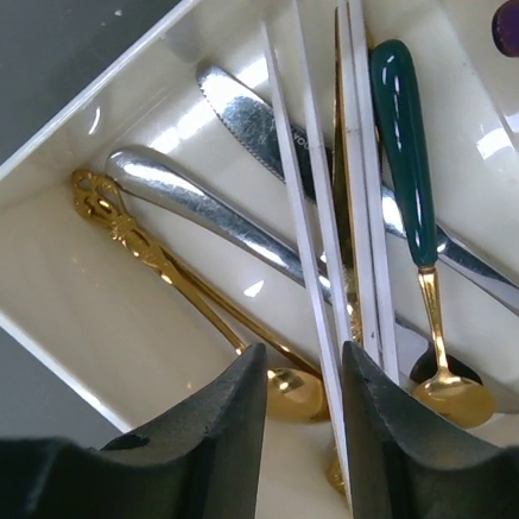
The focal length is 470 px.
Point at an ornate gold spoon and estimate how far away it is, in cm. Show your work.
Pixel: (296, 391)
Endpoints: (74, 172), (321, 419)
Apparent size = sqrt((321 - 74)**2 + (419 - 172)**2) = 349 px
Actual size ~ 15.4 cm
Depth = focal length * actual size / apparent size = 470 * 15.4 / 349 = 20.7 cm
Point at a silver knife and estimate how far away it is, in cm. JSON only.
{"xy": [246, 115], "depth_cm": 17.5}
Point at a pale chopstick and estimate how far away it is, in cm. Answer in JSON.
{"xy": [330, 371], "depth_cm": 21.3}
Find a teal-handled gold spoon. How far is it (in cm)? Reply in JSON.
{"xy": [454, 397], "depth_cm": 22.2}
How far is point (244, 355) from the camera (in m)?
0.131
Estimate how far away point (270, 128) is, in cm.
17.6
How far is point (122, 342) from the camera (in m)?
0.169
